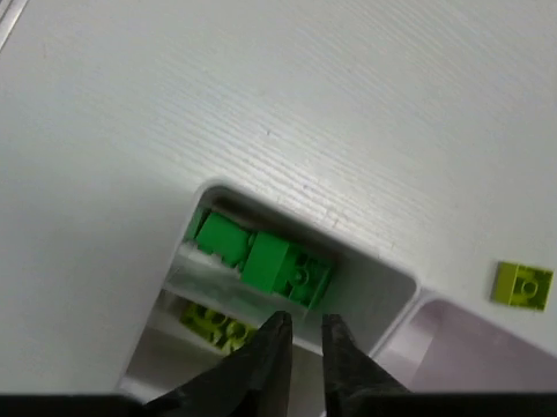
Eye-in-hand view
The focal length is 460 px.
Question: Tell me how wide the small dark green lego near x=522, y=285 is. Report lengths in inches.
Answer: Approx. 1.5 in

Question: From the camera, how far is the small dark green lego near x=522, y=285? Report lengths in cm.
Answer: Approx. 32.6 cm

